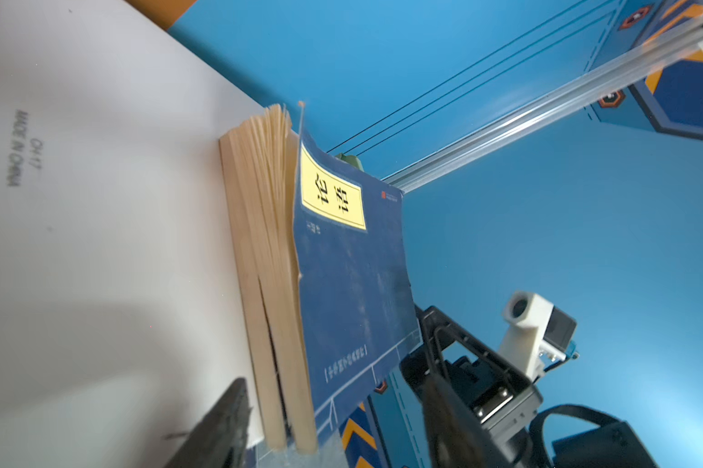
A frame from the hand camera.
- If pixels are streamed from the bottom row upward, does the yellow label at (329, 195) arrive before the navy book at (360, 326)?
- no
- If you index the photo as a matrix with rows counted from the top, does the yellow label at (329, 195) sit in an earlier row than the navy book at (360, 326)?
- yes
